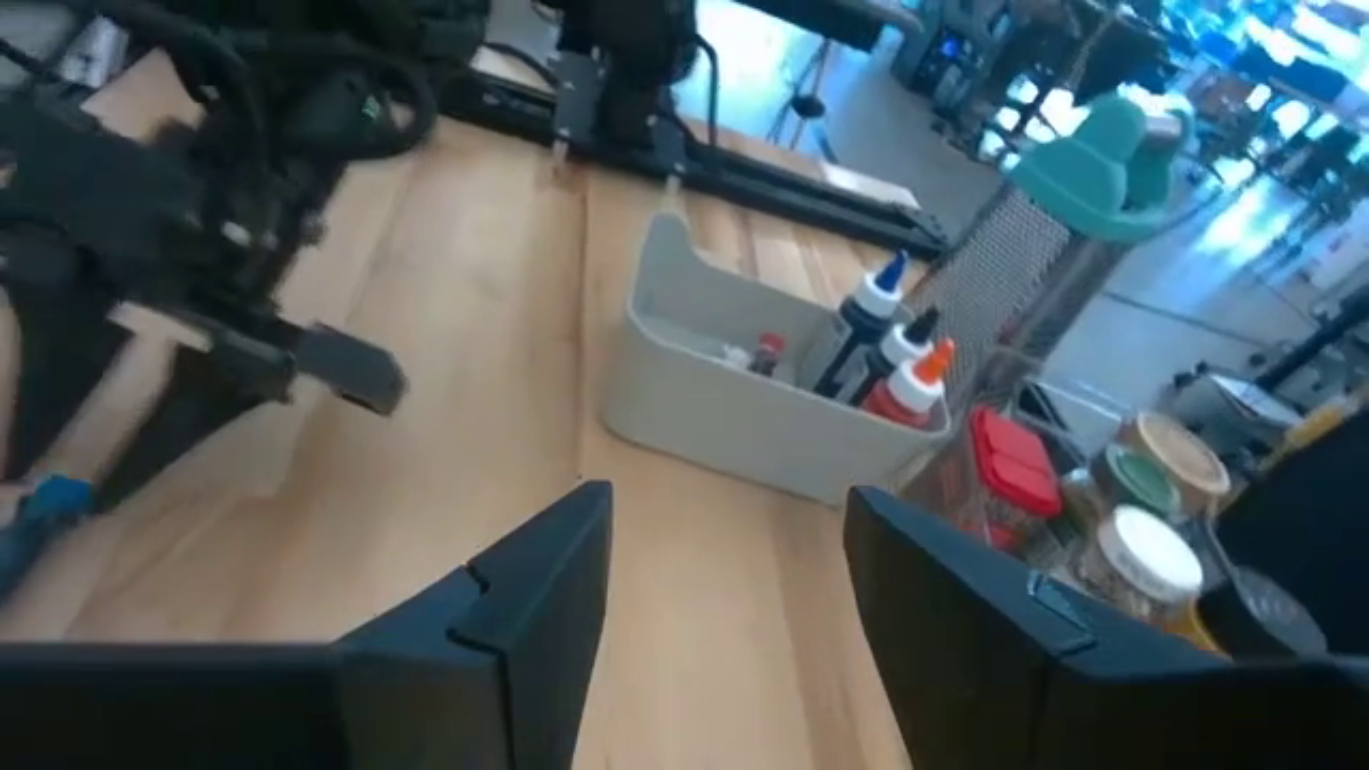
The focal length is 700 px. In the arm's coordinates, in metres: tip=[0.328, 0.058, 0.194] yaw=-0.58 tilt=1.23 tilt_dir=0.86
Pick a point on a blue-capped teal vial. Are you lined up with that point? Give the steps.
Blue-capped teal vial: pixel (858, 324)
Where the gripper would land if it went straight down: below the picture
Gap right in the picture ≈ 0.160 m
Gap up in the picture ≈ 0.295 m
Picture right, in the arm's axes = (cos(yaw), sin(yaw)) = (cos(-0.58), sin(-0.58)) = (0.836, -0.548)
Picture up, in the arm's axes = (-sin(yaw), cos(yaw)) = (0.548, 0.836)
Move = gap right × picture right + gap up × picture up = 0.160 × (0.836, -0.548) + 0.295 × (0.548, 0.836) = (0.295, 0.159) m
Target = tip + move = (0.328, 0.058) + (0.295, 0.159) = (0.623, 0.217) m
Length of the move = √(0.295² + 0.159²) = 0.335 m
Lined up (within 0.02 m)? 0.335 ≥ 0.02, so no
